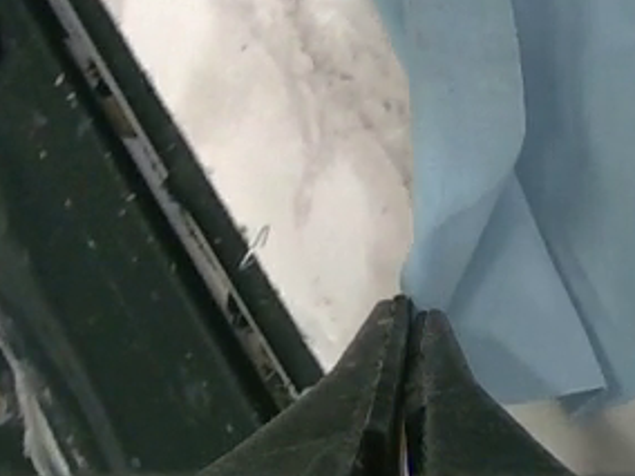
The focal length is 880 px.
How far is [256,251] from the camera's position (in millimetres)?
218

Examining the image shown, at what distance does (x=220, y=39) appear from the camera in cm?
22.6

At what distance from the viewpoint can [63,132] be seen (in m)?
0.26

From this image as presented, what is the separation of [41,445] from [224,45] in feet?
0.40

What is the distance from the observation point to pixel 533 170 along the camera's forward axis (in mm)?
175

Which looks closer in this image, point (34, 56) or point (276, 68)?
point (276, 68)

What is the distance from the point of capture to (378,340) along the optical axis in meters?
0.13

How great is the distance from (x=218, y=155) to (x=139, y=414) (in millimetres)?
72

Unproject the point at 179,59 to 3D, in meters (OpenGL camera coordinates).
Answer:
(-0.035, 0.046, -0.234)

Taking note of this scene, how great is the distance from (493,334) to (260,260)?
76mm

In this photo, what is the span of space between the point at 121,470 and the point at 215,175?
0.274 feet

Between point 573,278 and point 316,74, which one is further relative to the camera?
point 316,74

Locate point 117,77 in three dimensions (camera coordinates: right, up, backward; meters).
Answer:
(-0.055, 0.045, -0.255)

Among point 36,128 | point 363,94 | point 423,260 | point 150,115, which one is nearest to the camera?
point 423,260

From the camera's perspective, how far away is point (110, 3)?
0.25 m

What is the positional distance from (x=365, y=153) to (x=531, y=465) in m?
0.13

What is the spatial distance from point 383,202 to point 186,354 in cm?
7.0

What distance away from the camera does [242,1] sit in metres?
0.22

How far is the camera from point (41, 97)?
0.27 metres

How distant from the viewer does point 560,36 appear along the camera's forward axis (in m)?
0.17

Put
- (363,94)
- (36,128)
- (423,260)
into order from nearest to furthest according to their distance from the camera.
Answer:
(423,260) → (363,94) → (36,128)

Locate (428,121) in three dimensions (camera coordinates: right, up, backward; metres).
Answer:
(0.020, 0.021, -0.157)

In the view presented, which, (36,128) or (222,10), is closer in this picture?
(222,10)
